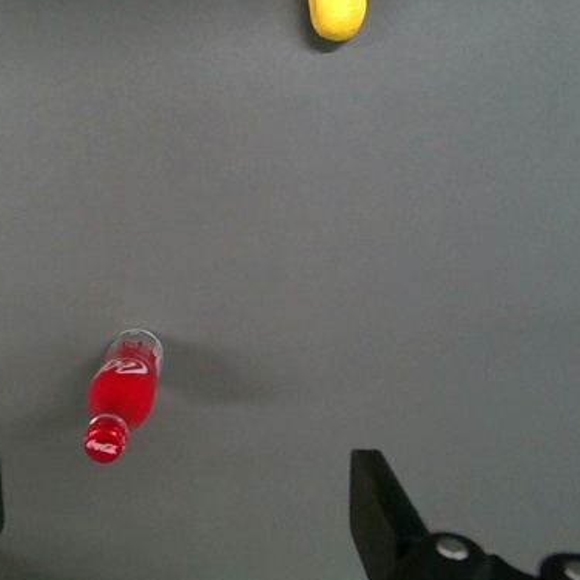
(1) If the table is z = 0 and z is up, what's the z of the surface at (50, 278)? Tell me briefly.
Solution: Relative to the table, the height of the surface at (50, 278) is 0.000 meters.
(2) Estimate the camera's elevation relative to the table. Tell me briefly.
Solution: The camera is 0.565 meters above the table.
